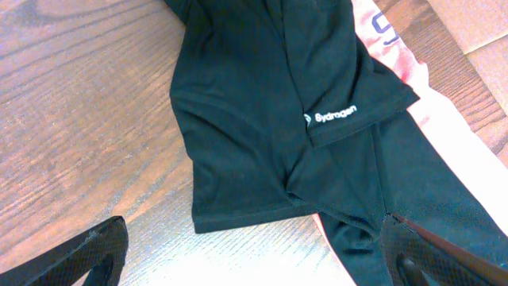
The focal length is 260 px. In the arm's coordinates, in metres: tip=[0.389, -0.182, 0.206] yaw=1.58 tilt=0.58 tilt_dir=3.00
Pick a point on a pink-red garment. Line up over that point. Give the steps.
Pink-red garment: pixel (480, 171)
Where the gripper would land: (234, 197)
Error right in the picture ≈ 0.320 m
Error up in the picture ≈ 0.033 m
Picture right, in the arm's axes = (cos(yaw), sin(yaw)) = (cos(1.58), sin(1.58)) = (-0.009, 1.000)
Picture up, in the arm's axes = (-sin(yaw), cos(yaw)) = (-1.000, -0.009)
Move = error right × picture right + error up × picture up = 0.320 × (-0.009, 1.000) + 0.033 × (-1.000, -0.009) = (-0.036, 0.320) m
Goal = tip + move = (0.389, -0.182) + (-0.036, 0.320) = (0.353, 0.138) m
Length of the move = √((-0.036)² + 0.320²) = 0.322 m
Lined up already (within 0.02 m)? 0.322 ≥ 0.02, so no
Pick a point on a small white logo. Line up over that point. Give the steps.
Small white logo: pixel (321, 117)
Where the gripper would land: (234, 197)
Error right in the picture ≈ 0.100 m
Error up in the picture ≈ 0.092 m
Picture right, in the arm's axes = (cos(yaw), sin(yaw)) = (cos(1.58), sin(1.58)) = (-0.009, 1.000)
Picture up, in the arm's axes = (-sin(yaw), cos(yaw)) = (-1.000, -0.009)
Move = error right × picture right + error up × picture up = 0.100 × (-0.009, 1.000) + 0.092 × (-1.000, -0.009) = (-0.093, 0.099) m
Goal = tip + move = (0.389, -0.182) + (-0.093, 0.099) = (0.296, -0.083) m
Length of the move = √((-0.093)² + 0.099²) = 0.136 m
Lined up already (within 0.02 m)? 0.136 ≥ 0.02, so no
